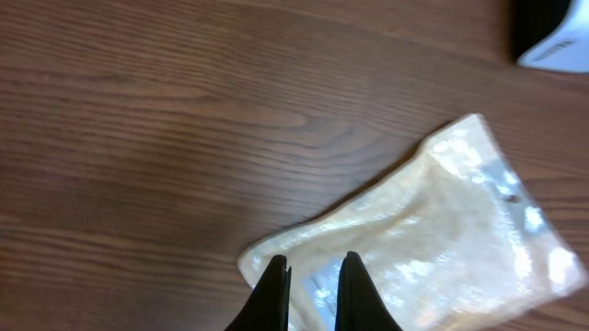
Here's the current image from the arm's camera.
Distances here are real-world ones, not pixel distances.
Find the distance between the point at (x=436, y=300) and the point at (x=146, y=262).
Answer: around 22.3 centimetres
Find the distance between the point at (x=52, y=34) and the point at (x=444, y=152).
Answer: around 32.7 centimetres
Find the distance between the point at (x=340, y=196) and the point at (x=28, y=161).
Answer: around 24.2 centimetres
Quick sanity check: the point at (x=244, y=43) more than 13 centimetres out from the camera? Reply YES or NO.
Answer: YES
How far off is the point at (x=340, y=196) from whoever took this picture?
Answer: around 25.1 centimetres
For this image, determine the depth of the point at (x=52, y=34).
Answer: around 23.1 centimetres
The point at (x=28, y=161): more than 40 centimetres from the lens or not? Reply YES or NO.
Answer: NO
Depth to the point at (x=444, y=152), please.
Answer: around 24.9 centimetres
